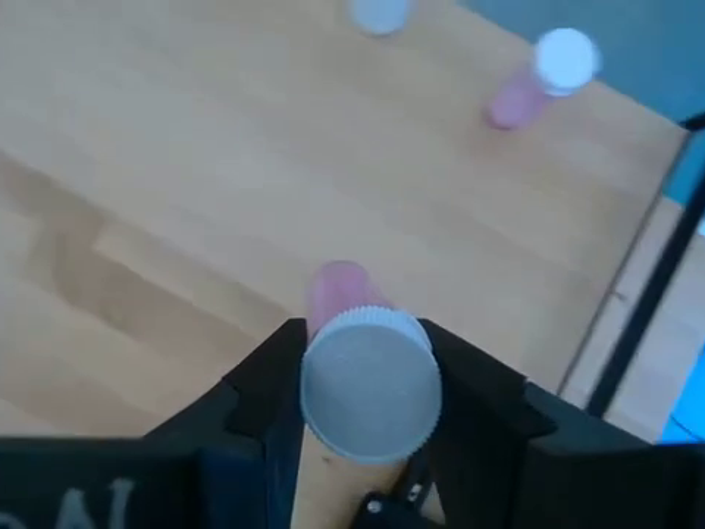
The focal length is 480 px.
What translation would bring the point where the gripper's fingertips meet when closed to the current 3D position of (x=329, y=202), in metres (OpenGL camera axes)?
(-0.013, 0.052, -0.148)

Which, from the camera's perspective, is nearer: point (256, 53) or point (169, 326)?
point (256, 53)

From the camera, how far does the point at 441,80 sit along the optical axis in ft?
0.884

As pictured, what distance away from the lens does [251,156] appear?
253 millimetres

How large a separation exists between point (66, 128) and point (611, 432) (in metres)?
0.272

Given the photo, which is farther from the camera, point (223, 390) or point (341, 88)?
point (341, 88)

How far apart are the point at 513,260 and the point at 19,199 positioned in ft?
1.249

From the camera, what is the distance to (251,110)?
25.4cm

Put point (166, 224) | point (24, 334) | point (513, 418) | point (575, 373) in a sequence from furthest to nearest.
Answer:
1. point (24, 334)
2. point (575, 373)
3. point (166, 224)
4. point (513, 418)

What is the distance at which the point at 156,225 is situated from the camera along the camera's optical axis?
243 millimetres

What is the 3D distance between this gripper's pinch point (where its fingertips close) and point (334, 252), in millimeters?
149

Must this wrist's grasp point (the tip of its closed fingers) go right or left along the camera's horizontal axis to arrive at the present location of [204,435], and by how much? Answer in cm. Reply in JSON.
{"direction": "left", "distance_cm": 1.8}

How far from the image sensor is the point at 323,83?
260 mm

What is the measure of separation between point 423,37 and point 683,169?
168 millimetres

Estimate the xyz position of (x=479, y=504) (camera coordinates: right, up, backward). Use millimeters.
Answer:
(19, -36, -72)

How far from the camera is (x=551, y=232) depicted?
0.898 feet

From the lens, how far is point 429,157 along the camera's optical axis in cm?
26.6

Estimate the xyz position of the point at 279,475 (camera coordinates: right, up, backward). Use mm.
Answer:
(-12, -33, -74)

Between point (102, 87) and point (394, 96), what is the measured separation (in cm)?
15.9

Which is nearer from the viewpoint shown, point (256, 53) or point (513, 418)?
point (513, 418)

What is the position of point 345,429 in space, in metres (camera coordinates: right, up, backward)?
(-0.001, -0.030, -0.086)

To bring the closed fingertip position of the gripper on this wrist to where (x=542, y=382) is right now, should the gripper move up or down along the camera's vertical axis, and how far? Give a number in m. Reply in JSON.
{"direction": "down", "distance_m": 0.046}

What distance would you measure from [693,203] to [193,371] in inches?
13.69

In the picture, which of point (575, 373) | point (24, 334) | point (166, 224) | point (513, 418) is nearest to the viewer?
point (513, 418)

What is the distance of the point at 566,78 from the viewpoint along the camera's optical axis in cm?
21.1

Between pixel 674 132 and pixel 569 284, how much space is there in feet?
0.351

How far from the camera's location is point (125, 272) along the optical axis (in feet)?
1.244
